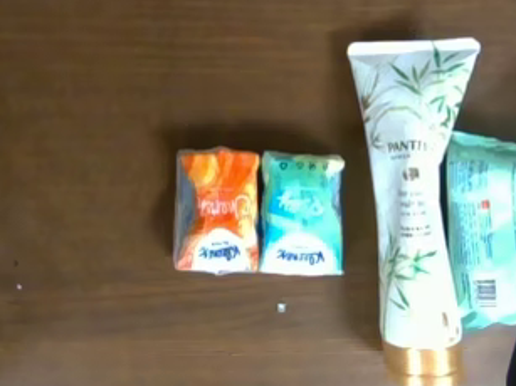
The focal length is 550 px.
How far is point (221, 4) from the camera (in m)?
0.35
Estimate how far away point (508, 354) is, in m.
0.37
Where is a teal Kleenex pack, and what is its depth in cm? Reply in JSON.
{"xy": [303, 210], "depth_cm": 32.6}
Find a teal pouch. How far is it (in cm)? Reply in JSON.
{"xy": [511, 237], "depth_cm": 33.2}
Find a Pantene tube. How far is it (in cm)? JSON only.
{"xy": [415, 187], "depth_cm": 31.2}
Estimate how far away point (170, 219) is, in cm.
35.8
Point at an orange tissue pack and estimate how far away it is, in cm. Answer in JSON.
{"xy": [215, 210], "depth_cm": 32.9}
